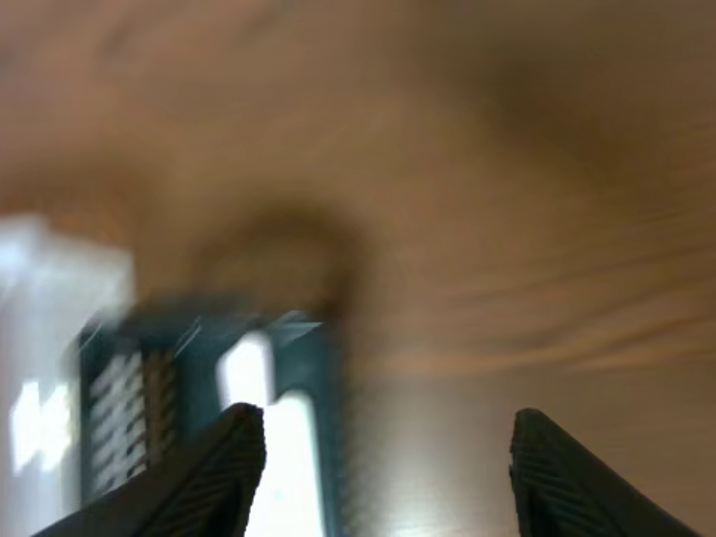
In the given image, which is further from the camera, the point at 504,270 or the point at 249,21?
the point at 249,21

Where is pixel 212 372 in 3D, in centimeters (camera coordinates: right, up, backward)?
(-9.5, -6.8, -32.4)

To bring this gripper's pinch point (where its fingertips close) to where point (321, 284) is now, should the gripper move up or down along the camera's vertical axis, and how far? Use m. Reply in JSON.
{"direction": "up", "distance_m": 0.024}

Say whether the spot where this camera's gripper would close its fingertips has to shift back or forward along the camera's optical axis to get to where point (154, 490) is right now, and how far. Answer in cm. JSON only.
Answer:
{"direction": "back", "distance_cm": 2.7}

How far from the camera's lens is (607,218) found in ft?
0.970

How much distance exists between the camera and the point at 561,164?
30.2 cm

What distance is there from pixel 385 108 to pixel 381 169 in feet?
0.136

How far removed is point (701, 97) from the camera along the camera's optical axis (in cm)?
29.1

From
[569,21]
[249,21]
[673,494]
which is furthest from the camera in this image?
[249,21]

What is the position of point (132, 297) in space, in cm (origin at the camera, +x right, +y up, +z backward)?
(-15.4, -2.0, -33.9)

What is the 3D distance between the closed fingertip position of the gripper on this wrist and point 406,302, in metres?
0.219

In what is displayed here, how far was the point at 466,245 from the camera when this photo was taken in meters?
0.308

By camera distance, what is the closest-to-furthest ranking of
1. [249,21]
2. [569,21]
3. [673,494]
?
1. [673,494]
2. [569,21]
3. [249,21]

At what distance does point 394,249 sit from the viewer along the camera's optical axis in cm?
31.5

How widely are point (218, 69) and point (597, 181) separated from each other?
0.871ft

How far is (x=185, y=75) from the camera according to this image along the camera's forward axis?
0.344m

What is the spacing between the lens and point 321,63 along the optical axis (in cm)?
33.0

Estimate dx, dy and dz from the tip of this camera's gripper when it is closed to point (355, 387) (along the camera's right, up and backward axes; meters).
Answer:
(-0.006, -0.042, -0.219)

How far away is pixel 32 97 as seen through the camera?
1.182ft

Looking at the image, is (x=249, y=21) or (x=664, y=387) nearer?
(x=664, y=387)

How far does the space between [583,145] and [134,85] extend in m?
0.310

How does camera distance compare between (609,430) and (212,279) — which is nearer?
(609,430)

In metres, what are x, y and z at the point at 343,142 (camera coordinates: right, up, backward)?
(-0.009, 0.084, -0.324)

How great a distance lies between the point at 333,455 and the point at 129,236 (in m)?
0.204

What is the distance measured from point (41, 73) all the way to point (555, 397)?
16.60 inches

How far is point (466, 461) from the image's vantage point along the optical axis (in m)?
0.301

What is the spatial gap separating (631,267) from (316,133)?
0.221 meters
